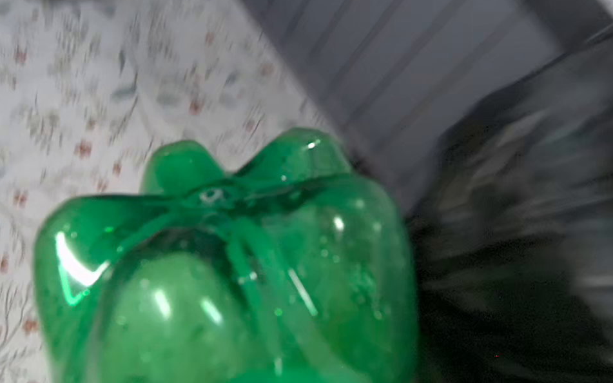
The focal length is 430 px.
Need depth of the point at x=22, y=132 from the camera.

41.7 centimetres

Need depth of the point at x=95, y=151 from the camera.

44.8 centimetres

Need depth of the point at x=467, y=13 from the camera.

50.7 centimetres

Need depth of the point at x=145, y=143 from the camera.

48.4 centimetres

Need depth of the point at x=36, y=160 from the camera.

41.3 centimetres

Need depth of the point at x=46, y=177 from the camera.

41.0 centimetres

